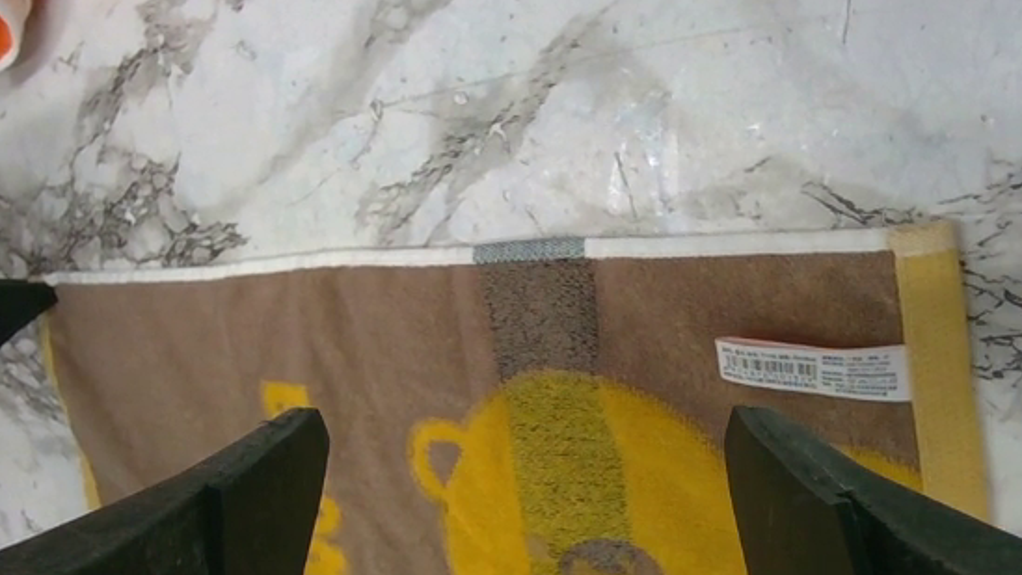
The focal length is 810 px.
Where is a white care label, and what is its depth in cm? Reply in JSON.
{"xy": [862, 373], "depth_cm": 23.6}
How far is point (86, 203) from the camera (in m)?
0.433
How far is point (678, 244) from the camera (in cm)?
25.8
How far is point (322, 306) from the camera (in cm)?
35.0
